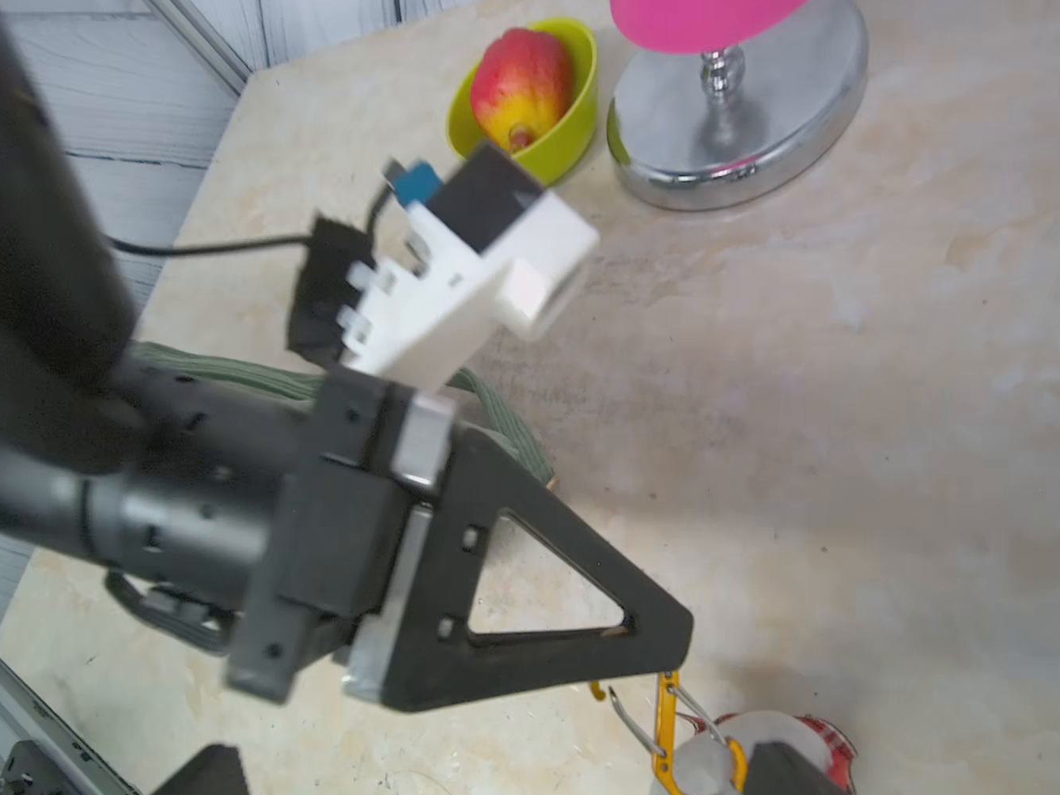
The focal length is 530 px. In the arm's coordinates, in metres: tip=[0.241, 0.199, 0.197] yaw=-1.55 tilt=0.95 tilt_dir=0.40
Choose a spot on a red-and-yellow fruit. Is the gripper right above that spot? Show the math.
Red-and-yellow fruit: at (525, 77)
Where the gripper would land: (680, 707)
Error right in the picture ≈ -0.041 m
Error up in the picture ≈ 0.334 m
Picture right, in the arm's axes = (cos(yaw), sin(yaw)) = (cos(-1.55), sin(-1.55)) = (0.021, -1.000)
Picture up, in the arm's axes = (-sin(yaw), cos(yaw)) = (1.000, 0.021)
Move = error right × picture right + error up × picture up = -0.041 × (0.021, -1.000) + 0.334 × (1.000, 0.021) = (0.333, 0.048) m
Goal = tip + move = (0.241, 0.199) + (0.333, 0.048) = (0.574, 0.247) m
Length of the move = √(0.333² + 0.048²) = 0.336 m
Lined up (within 0.02 m)? 0.336 ≥ 0.02, so no
